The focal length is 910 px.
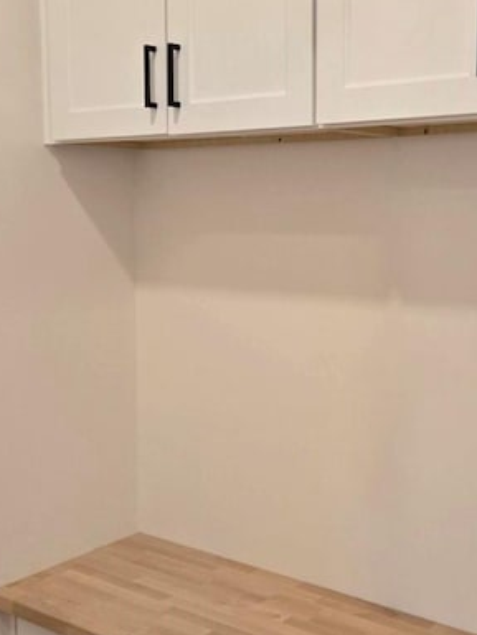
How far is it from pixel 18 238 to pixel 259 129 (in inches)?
28.0

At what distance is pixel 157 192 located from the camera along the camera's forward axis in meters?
2.44

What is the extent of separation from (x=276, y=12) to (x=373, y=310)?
2.24ft

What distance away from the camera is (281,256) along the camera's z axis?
219 cm

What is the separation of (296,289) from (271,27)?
64cm

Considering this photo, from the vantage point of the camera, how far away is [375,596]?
2.10 m

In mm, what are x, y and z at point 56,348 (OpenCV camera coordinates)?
(-454, 77, 2334)

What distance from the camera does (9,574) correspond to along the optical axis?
2.28 meters

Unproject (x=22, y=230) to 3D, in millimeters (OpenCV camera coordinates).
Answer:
(-519, -213, 2226)

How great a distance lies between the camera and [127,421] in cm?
254

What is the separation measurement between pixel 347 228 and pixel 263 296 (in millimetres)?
296

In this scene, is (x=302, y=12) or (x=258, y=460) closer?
(x=302, y=12)

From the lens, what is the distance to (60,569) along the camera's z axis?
2.35 m

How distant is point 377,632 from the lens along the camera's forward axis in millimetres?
1961

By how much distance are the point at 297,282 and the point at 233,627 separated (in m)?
0.78

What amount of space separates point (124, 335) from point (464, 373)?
985 mm

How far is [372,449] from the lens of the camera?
207 centimetres

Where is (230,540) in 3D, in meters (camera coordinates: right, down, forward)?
(-0.02, 0.57, 2.37)

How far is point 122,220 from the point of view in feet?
8.10
